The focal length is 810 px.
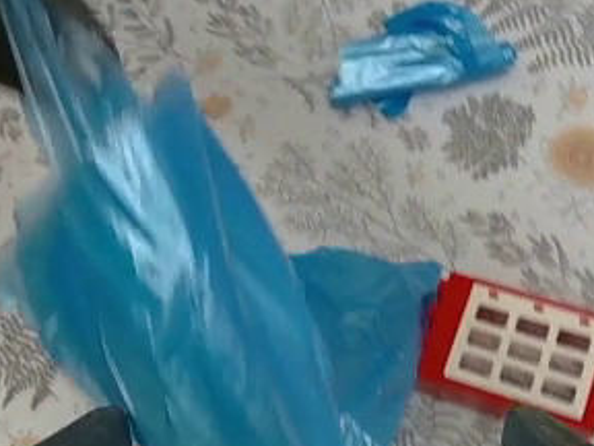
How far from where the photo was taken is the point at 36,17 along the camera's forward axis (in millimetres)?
149

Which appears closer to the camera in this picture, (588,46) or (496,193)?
(496,193)

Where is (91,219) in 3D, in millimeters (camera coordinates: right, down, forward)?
(-37, 0, 149)

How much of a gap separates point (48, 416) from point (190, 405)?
36.9 centimetres

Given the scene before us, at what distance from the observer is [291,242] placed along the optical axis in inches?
19.80

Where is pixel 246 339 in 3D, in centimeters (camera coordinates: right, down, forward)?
(-0.9, 2.1, 14.5)

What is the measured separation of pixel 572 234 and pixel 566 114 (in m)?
0.083

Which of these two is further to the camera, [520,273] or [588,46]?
[588,46]

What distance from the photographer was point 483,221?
1.605 feet

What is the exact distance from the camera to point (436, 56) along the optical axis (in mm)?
522

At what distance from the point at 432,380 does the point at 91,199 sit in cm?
30.4

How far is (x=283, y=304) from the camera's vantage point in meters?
0.158

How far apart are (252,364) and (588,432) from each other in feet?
0.994

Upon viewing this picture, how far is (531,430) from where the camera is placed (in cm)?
13.1

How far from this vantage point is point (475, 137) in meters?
0.517

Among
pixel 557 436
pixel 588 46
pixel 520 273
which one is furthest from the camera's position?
pixel 588 46

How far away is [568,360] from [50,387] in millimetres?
300

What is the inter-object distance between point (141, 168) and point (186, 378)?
0.039 meters

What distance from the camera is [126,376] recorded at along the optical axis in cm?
14.7

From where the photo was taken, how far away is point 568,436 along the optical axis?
0.124 meters

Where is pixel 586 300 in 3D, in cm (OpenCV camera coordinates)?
(16.6, 4.4, 45.6)

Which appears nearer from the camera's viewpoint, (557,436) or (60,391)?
(557,436)

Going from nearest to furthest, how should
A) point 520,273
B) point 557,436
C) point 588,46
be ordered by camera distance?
point 557,436 → point 520,273 → point 588,46
